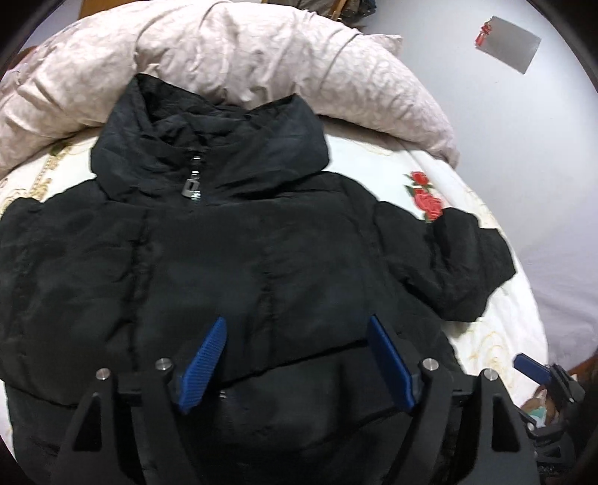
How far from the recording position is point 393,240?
25.4cm

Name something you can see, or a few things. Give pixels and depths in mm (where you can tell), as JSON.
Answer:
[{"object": "crumpled pink quilt", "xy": [242, 56]}, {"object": "grey card", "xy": [507, 40]}, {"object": "black puffer jacket", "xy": [261, 253], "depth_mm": 188}]

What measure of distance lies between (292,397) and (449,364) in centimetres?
17.8

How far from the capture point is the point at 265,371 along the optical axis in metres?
0.147

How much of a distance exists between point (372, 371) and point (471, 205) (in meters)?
0.504

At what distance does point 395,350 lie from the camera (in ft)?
0.271

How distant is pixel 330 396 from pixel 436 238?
9.53 inches

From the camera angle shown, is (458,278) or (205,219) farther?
(458,278)

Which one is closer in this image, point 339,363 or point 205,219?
point 339,363

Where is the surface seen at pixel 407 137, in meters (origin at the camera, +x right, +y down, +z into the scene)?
(0.283, -0.300, 0.477)

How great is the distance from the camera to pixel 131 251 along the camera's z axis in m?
0.155

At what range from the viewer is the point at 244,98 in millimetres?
336

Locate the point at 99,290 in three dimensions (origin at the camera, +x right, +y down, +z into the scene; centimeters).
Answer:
(-15.0, 2.7, 12.7)

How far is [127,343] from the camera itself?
0.118m

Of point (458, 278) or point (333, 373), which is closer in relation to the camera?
point (333, 373)

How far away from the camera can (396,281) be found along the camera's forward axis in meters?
0.226

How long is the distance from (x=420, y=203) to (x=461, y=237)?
17.0cm

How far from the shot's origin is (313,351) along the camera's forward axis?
157 mm
